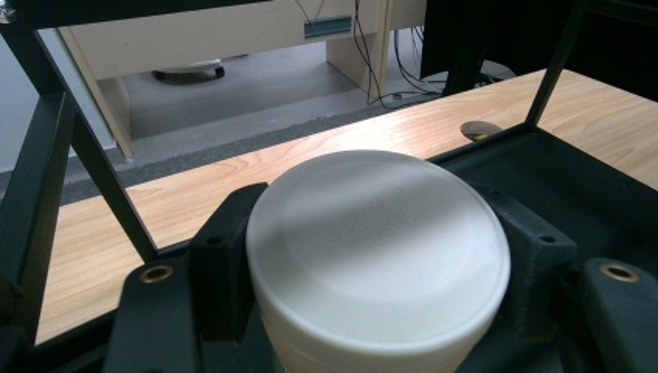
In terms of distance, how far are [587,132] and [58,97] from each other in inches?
21.16

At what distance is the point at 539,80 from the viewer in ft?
1.81

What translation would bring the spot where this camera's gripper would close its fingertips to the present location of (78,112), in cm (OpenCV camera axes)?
(-16.0, -5.2, 8.8)

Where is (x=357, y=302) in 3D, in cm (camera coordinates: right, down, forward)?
(0.5, 2.2, 6.3)

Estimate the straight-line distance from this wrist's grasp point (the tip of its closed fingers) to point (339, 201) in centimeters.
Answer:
3.2

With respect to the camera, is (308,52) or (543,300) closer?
(543,300)

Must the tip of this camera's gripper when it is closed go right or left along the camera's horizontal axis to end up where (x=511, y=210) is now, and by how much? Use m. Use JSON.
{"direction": "right", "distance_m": 0.036}

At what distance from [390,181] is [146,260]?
0.25 metres

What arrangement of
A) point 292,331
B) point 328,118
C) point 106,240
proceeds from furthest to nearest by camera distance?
point 328,118 > point 106,240 > point 292,331

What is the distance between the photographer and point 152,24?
123.1 cm

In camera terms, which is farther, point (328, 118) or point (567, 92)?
point (328, 118)

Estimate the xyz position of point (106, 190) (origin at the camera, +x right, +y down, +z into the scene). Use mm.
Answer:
(-152, 2, 228)

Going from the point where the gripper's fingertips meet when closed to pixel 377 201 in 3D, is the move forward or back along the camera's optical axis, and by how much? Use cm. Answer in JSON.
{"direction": "back", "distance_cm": 3.0}

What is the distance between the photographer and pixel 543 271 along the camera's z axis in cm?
7.1

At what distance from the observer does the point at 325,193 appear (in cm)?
8.5

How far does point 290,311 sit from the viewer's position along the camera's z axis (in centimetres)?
6.3

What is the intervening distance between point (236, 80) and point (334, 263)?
2153 mm

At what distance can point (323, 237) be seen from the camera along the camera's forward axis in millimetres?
75

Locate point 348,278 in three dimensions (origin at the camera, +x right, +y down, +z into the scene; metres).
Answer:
(0.004, 0.018, 0.067)

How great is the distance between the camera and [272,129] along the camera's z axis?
1.61 meters

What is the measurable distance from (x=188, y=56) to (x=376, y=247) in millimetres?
1503

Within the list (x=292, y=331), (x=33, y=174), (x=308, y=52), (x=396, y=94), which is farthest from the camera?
(x=308, y=52)

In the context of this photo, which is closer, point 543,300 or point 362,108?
point 543,300

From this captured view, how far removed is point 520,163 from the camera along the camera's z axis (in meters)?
0.34

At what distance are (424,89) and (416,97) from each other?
0.11 m

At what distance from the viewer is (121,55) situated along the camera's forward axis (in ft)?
4.13
